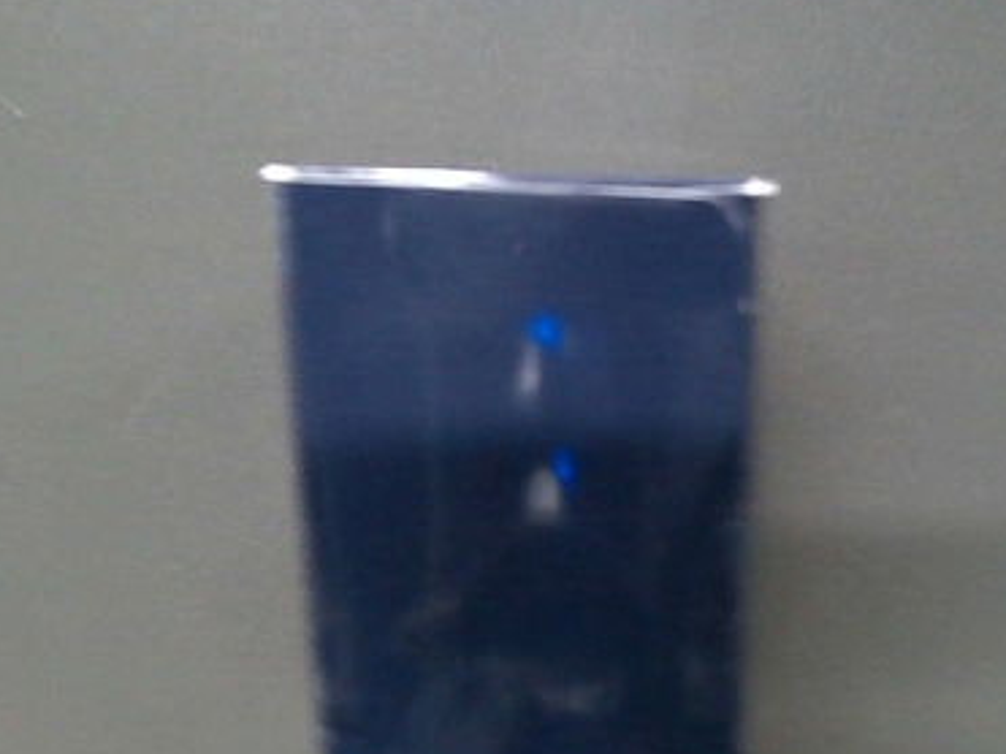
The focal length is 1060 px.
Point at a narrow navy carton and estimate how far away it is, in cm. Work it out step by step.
Pixel: (524, 345)
Endpoints: (316, 638), (737, 649)
Apparent size = sqrt((737 - 316)^2 + (649 - 638)^2) = 421 px
True size ≈ 4.1 cm
Depth = focal length * true size / apparent size = 1060 * 4.1 / 421 = 10.3 cm
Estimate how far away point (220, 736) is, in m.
0.235
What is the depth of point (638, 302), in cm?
9.3
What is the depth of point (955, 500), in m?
0.221
